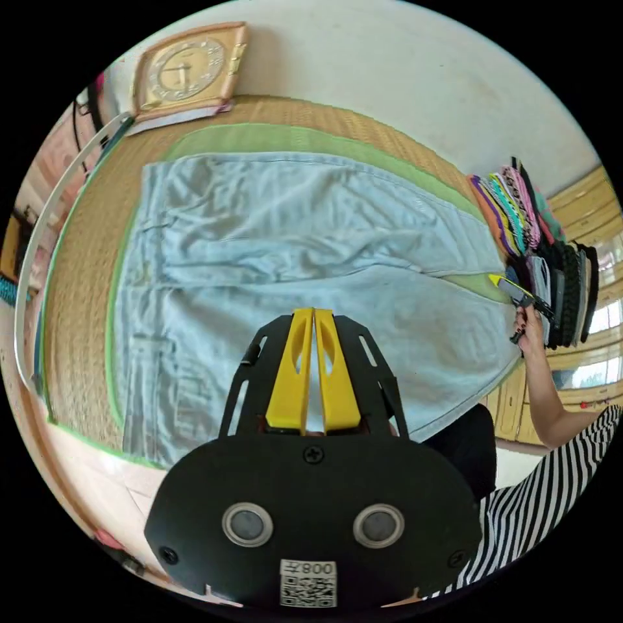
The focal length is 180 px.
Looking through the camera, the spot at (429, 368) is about 0.27 m away.
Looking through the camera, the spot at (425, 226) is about 0.35 m away.
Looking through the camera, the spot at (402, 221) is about 0.32 m away.
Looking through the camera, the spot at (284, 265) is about 0.23 m away.
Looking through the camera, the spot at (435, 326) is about 0.29 m away.
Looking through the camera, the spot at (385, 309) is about 0.25 m away.
